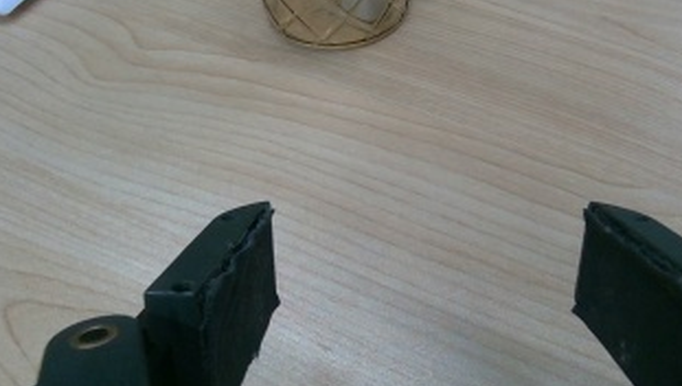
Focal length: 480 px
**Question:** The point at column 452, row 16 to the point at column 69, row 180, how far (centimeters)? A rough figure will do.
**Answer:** 18

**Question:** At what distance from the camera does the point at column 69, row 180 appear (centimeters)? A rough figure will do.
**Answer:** 19

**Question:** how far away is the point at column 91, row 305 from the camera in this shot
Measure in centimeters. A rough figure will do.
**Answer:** 15

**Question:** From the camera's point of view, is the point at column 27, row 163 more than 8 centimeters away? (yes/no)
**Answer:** yes

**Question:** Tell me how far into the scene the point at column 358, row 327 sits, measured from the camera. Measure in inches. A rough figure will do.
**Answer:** 6

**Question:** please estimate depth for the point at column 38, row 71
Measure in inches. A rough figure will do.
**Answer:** 9

